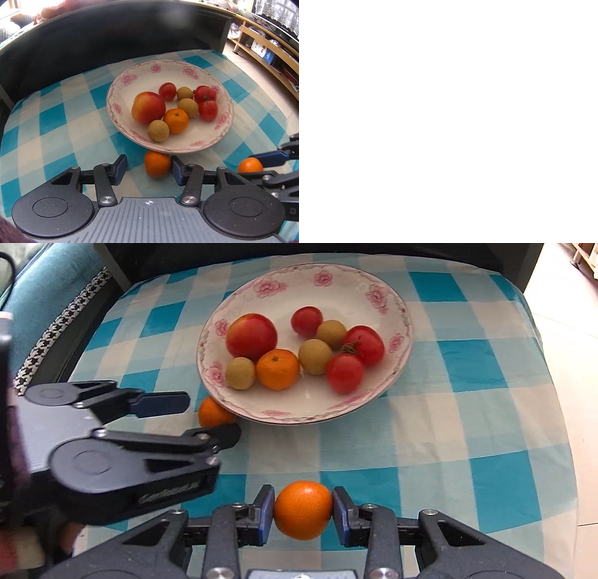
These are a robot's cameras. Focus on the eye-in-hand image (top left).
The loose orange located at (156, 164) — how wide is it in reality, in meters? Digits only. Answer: 0.029
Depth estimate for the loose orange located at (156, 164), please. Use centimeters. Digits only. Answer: 13.8
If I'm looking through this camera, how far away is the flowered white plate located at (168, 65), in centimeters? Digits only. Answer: 24.0
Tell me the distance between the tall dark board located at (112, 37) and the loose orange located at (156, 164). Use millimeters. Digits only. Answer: 252
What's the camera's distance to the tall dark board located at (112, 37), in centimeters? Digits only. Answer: 23.4
